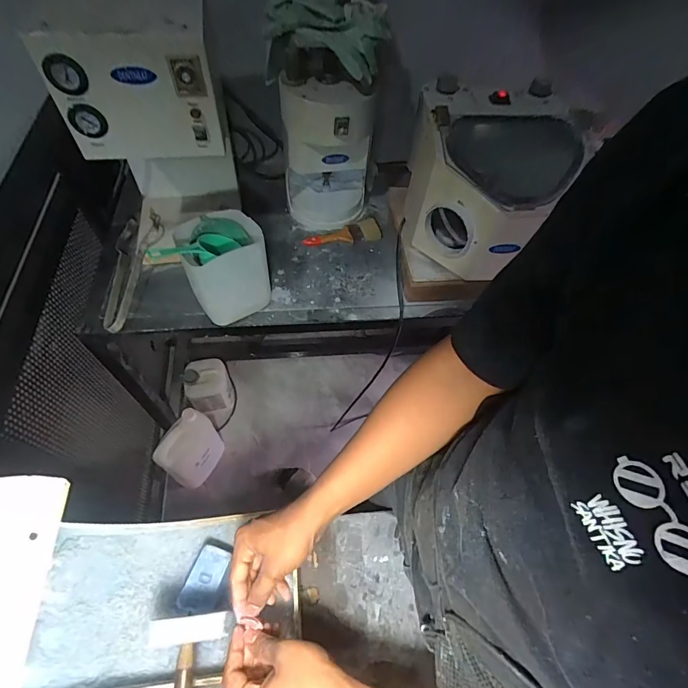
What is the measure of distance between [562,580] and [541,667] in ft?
0.19

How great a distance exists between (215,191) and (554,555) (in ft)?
3.23

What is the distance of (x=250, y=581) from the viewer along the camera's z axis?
18.15 inches

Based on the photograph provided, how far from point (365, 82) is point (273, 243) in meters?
0.39

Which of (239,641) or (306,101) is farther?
(306,101)

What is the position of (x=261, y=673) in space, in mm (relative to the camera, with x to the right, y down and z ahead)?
(-90, 358, 417)

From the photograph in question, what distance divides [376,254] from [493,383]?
2.075 feet

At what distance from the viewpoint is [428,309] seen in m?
0.87

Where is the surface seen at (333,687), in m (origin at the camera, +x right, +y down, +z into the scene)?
(-0.010, 0.324, 0.362)

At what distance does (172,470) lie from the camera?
1129 millimetres

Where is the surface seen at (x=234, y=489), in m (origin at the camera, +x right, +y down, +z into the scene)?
(-0.357, 0.475, 1.255)

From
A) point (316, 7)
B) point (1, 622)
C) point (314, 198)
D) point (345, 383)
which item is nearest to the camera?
point (1, 622)

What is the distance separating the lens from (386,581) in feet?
1.90

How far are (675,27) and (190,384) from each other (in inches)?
57.56

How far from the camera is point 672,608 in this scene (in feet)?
0.66

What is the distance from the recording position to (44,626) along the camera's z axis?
1.553ft

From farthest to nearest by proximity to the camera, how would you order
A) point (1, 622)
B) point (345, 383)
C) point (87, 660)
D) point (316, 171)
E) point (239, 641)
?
point (345, 383) → point (316, 171) → point (87, 660) → point (239, 641) → point (1, 622)

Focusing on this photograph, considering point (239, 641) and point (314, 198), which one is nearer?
point (239, 641)

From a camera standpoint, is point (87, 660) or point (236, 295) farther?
point (236, 295)

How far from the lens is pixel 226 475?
4.188ft

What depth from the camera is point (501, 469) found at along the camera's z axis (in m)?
0.32

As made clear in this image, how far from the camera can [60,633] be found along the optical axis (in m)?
0.48
